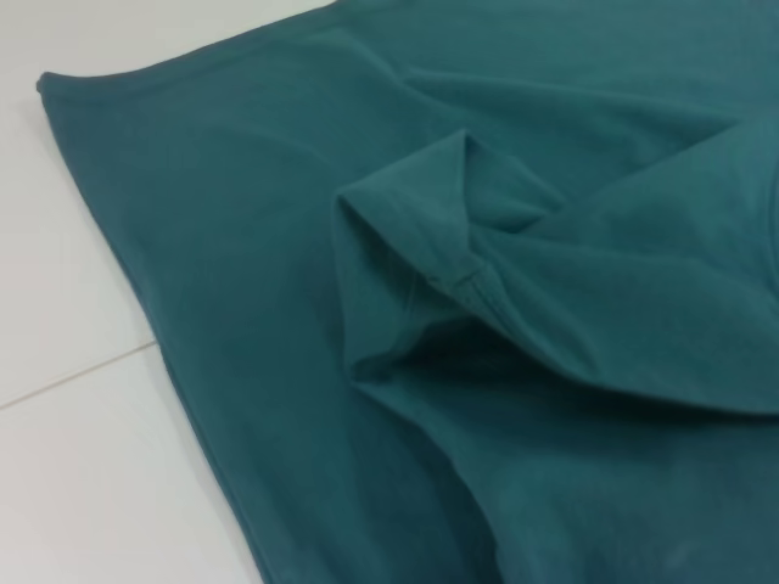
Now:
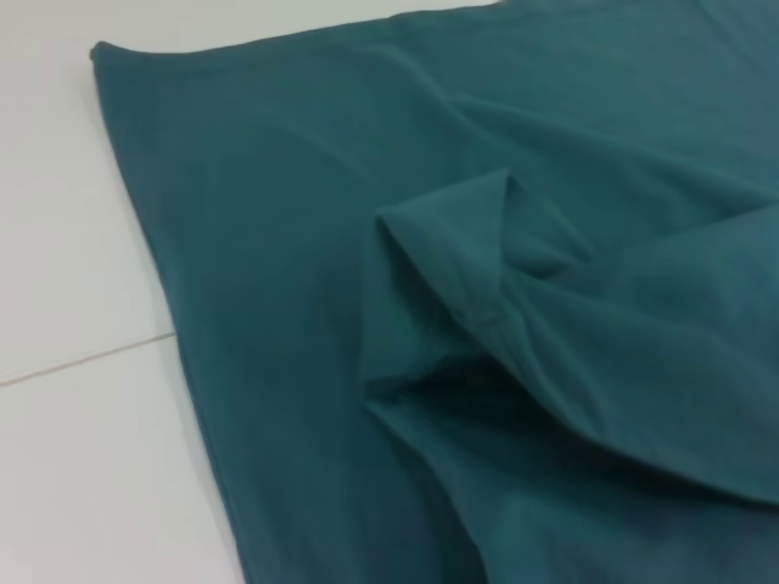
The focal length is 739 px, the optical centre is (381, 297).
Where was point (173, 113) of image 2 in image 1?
[126, 131]
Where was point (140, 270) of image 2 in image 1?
[114, 287]
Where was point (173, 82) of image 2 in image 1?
[122, 100]
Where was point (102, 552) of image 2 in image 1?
[112, 565]
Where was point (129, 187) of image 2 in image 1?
[92, 209]
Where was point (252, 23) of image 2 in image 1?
[194, 32]
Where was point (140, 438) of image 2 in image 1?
[135, 449]
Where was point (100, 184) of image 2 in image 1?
[63, 210]
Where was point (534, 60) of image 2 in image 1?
[478, 24]
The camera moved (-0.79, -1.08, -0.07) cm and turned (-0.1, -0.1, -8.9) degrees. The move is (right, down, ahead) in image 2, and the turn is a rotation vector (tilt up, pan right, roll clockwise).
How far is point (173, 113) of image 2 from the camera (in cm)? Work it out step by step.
Match in image 1: (126, 131)
Lens distortion: small
With the camera's turn undone = (126, 131) rotated by (0.1, 0.1, 8.9) degrees = (156, 92)
Disparity in y = 92 - 113 = -21 px
Pixels from centre = 92 - 297 = -205 px
Depth = (focal length * move down - pixels from centre * move ahead) / disparity = (739 * (-1.08) - (-205) * (-0.07)) / (-21) = (-798.12 - 14.35) / (-21) = -812.47 / (-21) = 38.7 cm
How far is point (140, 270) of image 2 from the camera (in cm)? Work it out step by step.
Match in image 1: (114, 287)
Lens distortion: small
With the camera's turn undone = (114, 287) rotated by (0.1, 0.1, 8.9) degrees = (120, 245)
Disparity in y = 245 - 270 = -25 px
Pixels from centre = 245 - 297 = -52 px
Depth = (focal length * move down - pixels from centre * move ahead) / disparity = (739 * (-1.08) - (-52) * (-0.07)) / (-25) = (-798.12 - 3.64) / (-25) = -801.76 / (-25) = 32.1 cm
